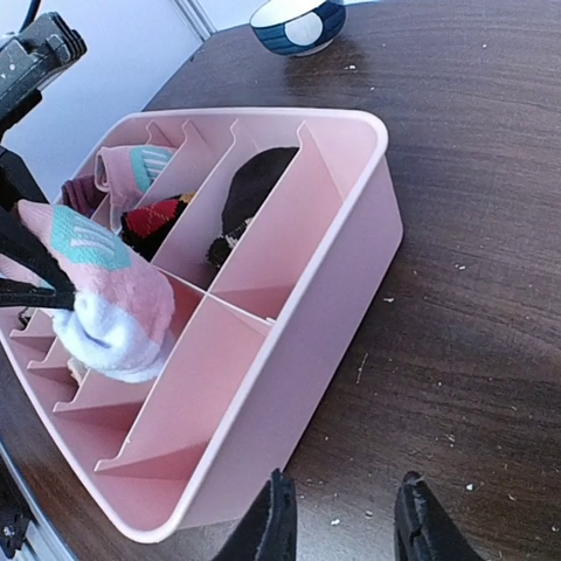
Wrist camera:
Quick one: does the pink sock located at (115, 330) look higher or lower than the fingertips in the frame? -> higher
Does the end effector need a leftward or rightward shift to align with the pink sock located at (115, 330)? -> left
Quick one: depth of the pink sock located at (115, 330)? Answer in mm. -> 163
